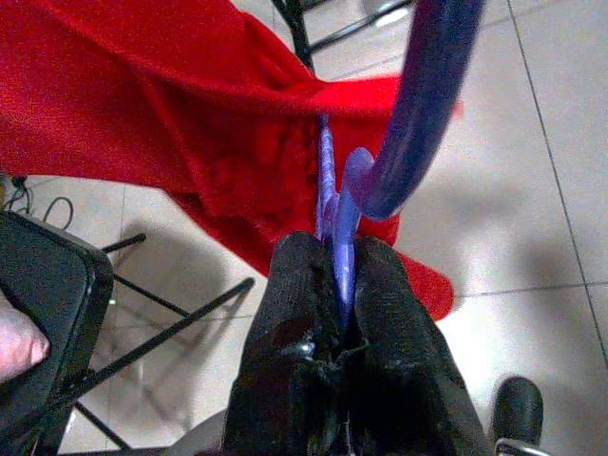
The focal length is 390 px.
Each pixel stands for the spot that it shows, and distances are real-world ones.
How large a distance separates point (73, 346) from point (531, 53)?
3.248ft

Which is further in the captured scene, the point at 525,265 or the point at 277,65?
the point at 525,265

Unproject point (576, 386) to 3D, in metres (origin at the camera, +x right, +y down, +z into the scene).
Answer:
(0.439, 0.257, 0.598)

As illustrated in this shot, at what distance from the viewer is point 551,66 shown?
0.721 meters

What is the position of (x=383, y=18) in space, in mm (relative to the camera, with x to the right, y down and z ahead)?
(201, -496, 910)

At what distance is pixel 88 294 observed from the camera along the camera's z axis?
2.009 ft

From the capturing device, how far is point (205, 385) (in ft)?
2.985

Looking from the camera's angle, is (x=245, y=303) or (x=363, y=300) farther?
(x=245, y=303)

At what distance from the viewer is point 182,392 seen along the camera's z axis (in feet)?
3.069

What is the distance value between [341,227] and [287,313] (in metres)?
0.020

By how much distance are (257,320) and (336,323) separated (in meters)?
0.014

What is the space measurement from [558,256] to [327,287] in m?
0.732

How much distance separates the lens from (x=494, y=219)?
0.706 meters

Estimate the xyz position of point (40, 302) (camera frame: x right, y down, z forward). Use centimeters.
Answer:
(-44.7, 13.5, 65.4)

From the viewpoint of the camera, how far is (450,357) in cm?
6.2

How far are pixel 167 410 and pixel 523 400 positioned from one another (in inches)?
31.16

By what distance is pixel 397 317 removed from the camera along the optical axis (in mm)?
62

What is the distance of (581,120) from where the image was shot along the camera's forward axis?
681mm

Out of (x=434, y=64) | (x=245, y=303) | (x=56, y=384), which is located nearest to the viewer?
(x=434, y=64)

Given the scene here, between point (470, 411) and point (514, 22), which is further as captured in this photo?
point (514, 22)

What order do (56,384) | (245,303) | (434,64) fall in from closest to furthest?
1. (434,64)
2. (56,384)
3. (245,303)

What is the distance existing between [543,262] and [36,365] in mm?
875

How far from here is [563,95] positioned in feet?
2.301
